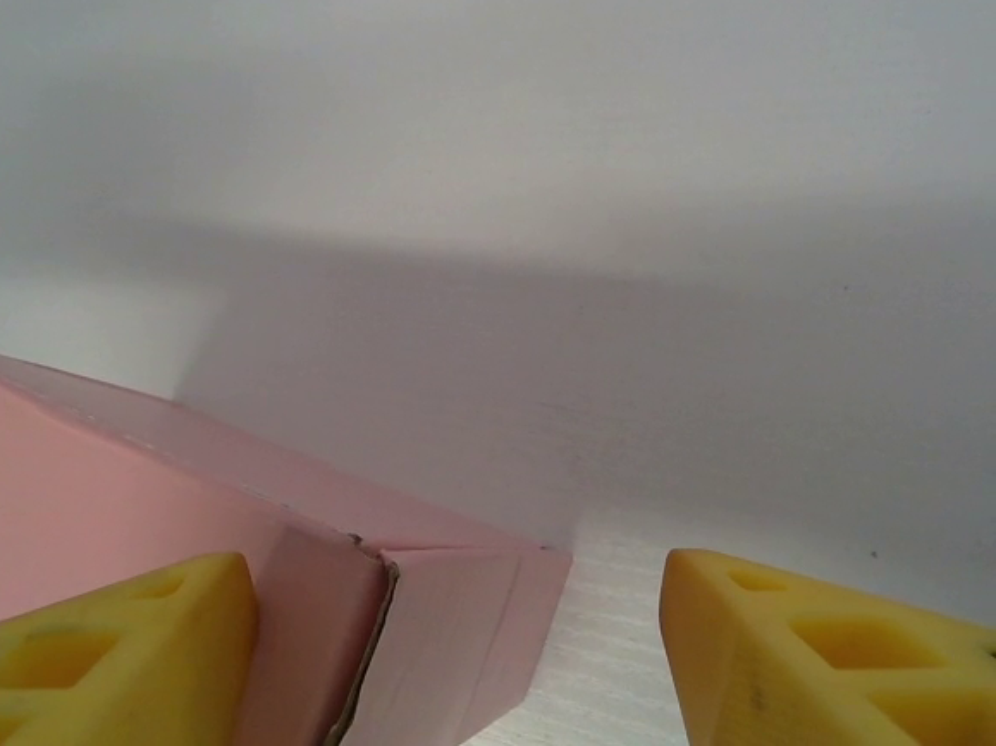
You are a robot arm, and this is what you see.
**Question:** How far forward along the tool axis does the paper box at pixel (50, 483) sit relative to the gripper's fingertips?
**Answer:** 0.025 metres

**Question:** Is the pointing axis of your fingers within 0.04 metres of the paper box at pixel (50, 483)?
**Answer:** No

